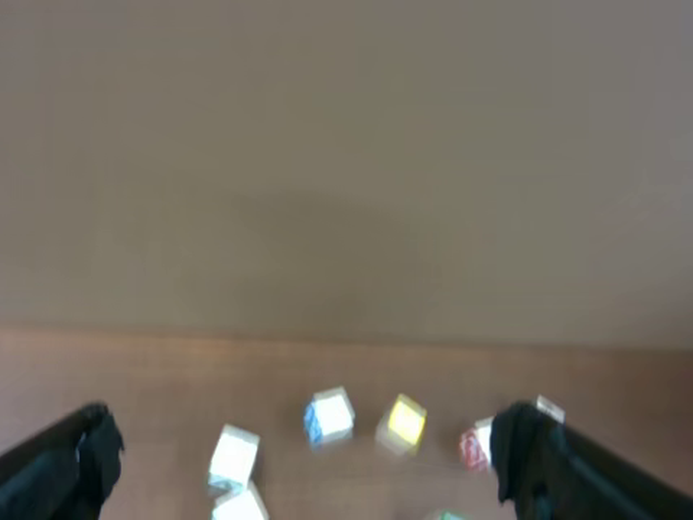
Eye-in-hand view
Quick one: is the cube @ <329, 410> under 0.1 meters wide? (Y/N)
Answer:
Y
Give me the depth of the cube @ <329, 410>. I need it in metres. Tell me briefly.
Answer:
The depth of the cube @ <329, 410> is 0.400 meters.
